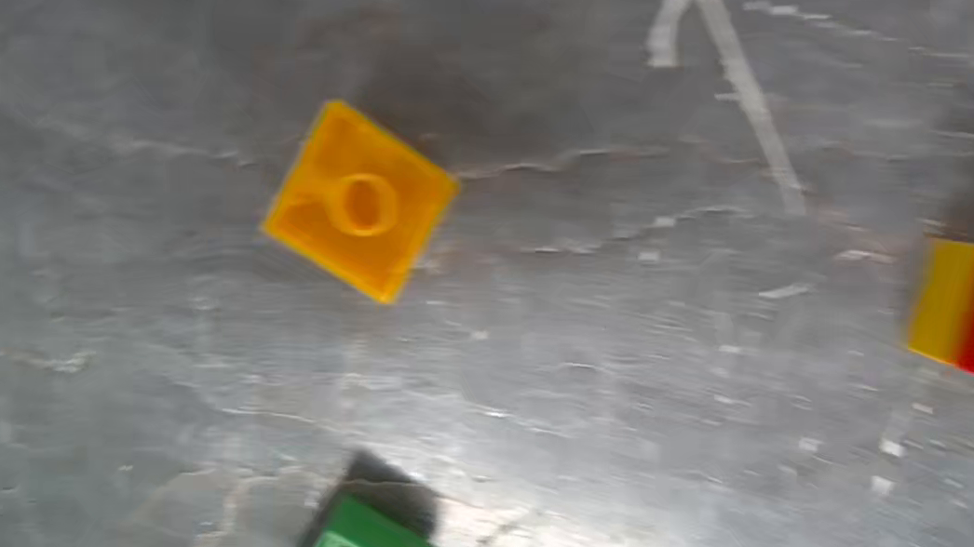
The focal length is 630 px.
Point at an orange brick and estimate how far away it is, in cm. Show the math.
Location: (358, 200)
Edges: (321, 268), (397, 138)
Apparent size = sqrt((397 - 321)**2 + (268 - 138)**2) = 151 px
True size ~ 3.2 cm
Distance from the camera = focal length * true size / apparent size = 630 * 3.2 / 151 = 13.4 cm
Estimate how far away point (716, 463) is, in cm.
19.3
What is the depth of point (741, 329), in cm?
18.5
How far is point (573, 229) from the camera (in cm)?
17.2
